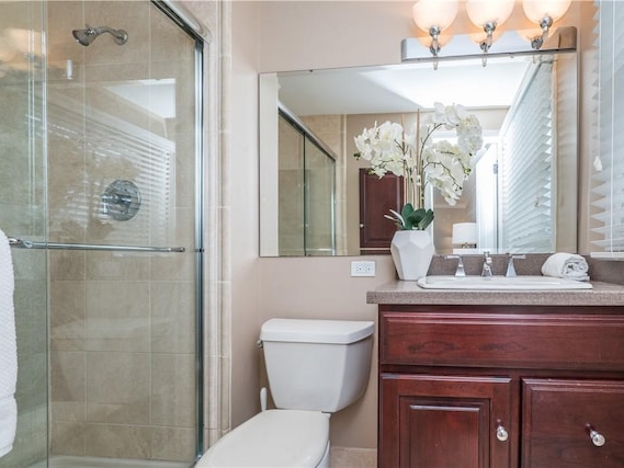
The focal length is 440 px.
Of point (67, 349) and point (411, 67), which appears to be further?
point (411, 67)

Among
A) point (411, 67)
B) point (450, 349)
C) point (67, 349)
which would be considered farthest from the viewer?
point (411, 67)

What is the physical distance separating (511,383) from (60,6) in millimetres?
2069

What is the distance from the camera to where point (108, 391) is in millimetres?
1769

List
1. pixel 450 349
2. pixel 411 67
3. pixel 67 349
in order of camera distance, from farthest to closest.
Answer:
1. pixel 411 67
2. pixel 67 349
3. pixel 450 349

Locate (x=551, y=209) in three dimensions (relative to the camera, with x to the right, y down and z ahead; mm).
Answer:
(1021, -103, 1872)

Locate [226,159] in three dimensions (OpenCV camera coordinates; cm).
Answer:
(-35, -31, 184)

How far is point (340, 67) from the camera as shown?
2.08m

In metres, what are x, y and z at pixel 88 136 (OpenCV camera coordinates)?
(-0.85, -0.37, 1.70)

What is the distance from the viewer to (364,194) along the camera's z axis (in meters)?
2.04

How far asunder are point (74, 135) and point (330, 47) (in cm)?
118

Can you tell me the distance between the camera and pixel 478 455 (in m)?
1.17

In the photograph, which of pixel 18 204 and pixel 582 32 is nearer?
pixel 18 204

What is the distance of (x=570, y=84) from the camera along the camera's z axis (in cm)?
186

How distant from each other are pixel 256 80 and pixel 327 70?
35 centimetres

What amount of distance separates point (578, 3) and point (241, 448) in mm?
2180

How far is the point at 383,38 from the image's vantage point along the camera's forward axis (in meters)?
2.03

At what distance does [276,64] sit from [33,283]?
1.43 m

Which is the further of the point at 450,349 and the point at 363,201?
the point at 363,201

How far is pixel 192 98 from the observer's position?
1.84 meters

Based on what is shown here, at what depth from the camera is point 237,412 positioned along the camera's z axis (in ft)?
6.17

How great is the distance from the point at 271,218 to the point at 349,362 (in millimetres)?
787

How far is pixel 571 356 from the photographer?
114 centimetres
